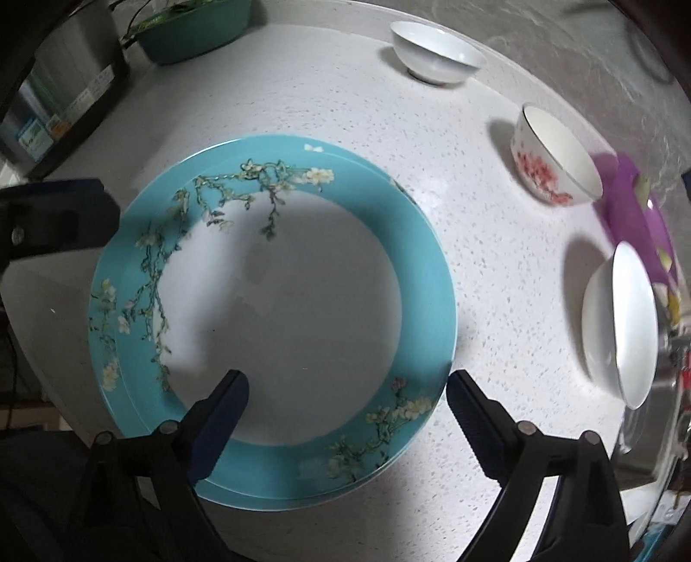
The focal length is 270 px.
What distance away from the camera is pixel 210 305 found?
14.2 cm

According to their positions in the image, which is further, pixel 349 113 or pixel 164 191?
pixel 349 113

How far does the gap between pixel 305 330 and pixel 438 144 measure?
0.190 m

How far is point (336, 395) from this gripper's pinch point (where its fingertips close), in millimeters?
20

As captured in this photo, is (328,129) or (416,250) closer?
(416,250)

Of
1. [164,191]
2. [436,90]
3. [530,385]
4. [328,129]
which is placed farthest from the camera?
[436,90]

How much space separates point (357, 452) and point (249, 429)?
62mm

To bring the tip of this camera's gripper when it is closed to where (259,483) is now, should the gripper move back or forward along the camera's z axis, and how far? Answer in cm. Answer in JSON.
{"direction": "back", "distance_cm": 2.7}

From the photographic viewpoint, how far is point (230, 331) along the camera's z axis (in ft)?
0.461

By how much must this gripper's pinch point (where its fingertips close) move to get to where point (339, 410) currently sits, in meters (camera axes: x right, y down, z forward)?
(-0.005, 0.025, 0.008)

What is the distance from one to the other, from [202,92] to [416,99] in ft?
0.737

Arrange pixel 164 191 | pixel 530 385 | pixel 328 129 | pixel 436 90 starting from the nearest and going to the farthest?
pixel 164 191 < pixel 530 385 < pixel 328 129 < pixel 436 90

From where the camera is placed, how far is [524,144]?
6.19 inches

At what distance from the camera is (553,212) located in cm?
19.8

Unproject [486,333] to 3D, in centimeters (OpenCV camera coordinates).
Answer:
(9.6, 2.4, 16.1)

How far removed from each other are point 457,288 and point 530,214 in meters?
0.123

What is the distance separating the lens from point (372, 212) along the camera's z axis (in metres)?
0.153

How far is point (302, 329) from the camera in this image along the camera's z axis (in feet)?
0.476

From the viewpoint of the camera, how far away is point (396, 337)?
0.149m

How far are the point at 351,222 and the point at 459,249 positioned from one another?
7.8 centimetres

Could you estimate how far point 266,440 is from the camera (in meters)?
0.129

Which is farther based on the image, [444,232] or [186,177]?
[444,232]

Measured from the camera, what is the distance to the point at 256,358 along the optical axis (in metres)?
0.139

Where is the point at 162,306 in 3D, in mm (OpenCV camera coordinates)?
(-115, 5, 137)

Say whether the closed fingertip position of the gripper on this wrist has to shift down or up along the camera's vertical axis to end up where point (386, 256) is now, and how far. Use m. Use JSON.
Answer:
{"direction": "up", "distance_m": 0.062}

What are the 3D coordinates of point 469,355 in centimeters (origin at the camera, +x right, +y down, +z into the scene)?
(8.1, 3.7, 15.6)

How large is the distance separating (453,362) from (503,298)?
0.209 ft
